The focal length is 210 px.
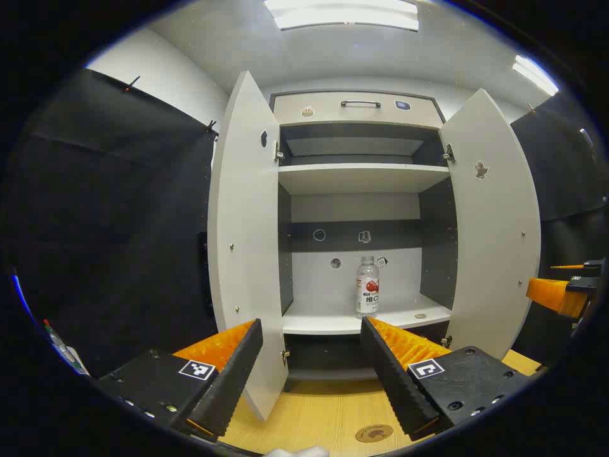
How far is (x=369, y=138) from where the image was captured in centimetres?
54.0

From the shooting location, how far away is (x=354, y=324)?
1.499ft

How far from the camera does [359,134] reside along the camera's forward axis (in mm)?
518

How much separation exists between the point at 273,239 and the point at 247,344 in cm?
30.0

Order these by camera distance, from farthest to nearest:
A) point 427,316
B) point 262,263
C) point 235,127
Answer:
point 427,316 > point 262,263 > point 235,127

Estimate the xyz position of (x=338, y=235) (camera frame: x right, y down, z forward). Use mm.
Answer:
(115, 26, 694)

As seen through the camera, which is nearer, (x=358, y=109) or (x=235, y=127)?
(x=235, y=127)

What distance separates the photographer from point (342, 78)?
0.98 m

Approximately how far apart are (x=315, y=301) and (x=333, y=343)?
0.22 metres

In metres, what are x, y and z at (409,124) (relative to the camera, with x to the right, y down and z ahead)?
(0.276, -0.321, 0.433)

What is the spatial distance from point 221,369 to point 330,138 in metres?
0.62

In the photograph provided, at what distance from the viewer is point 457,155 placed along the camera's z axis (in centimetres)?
36.7

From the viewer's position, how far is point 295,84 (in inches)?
40.94

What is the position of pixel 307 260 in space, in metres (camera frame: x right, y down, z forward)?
(0.009, 0.126, 0.704)

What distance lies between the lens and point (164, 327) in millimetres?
606

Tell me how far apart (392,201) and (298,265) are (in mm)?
422

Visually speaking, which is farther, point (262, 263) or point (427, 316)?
point (427, 316)

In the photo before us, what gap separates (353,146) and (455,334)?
2.310 feet

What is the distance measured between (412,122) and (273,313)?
633 millimetres

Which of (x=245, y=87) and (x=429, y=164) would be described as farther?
(x=429, y=164)

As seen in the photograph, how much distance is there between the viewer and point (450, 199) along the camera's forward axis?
44.6 centimetres

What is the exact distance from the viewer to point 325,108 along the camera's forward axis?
458 mm

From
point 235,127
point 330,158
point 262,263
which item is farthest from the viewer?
point 330,158
